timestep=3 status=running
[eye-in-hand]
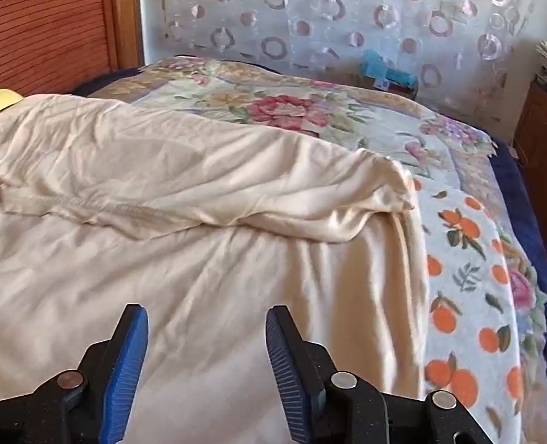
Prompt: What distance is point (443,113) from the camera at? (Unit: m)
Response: Its depth is about 1.84 m.

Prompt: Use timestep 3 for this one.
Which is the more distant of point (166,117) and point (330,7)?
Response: Point (330,7) sits farther back.

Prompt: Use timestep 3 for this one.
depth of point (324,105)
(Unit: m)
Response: It's 1.22 m away.

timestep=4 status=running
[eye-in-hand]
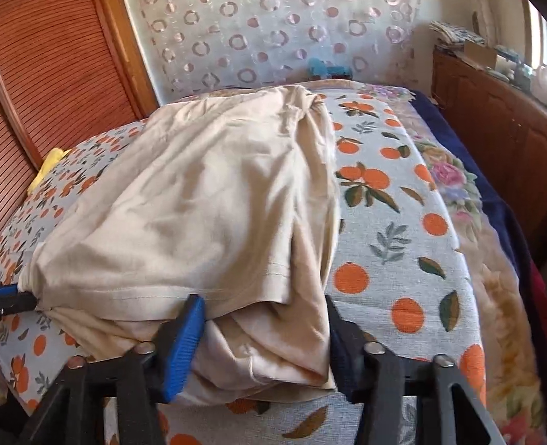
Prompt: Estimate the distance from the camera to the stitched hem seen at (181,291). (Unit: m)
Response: Depth: 0.10 m.

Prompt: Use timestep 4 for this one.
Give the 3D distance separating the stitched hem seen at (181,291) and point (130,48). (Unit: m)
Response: Roughly 2.40 m in a straight line.

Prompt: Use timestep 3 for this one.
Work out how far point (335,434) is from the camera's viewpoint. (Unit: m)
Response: 0.07 m.

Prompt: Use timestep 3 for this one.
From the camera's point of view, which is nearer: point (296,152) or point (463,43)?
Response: Point (296,152) is nearer.

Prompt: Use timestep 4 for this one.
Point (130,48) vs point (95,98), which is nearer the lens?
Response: The nearer one is point (95,98).

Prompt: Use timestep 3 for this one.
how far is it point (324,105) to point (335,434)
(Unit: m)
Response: It comes to 1.26 m.

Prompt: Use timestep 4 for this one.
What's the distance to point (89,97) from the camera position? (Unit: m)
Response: Approximately 0.81 m.

